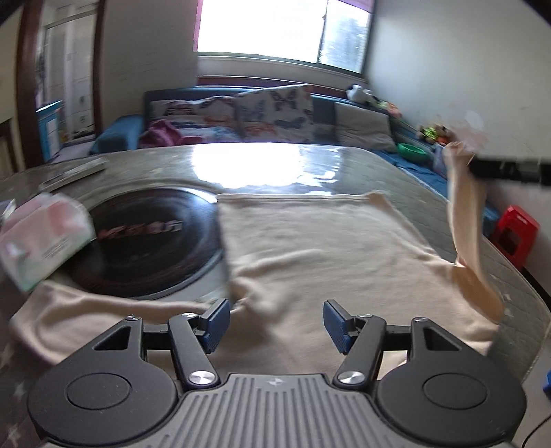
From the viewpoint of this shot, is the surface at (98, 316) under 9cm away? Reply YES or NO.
NO
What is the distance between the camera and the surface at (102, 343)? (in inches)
Close to 2.7in.
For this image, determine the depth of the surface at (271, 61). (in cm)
It's about 219.4cm away.
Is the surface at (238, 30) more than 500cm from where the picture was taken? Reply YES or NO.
NO
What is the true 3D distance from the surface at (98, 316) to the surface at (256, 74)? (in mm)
They're about 2725mm apart.
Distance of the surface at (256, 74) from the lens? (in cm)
About 223.1cm from the camera.
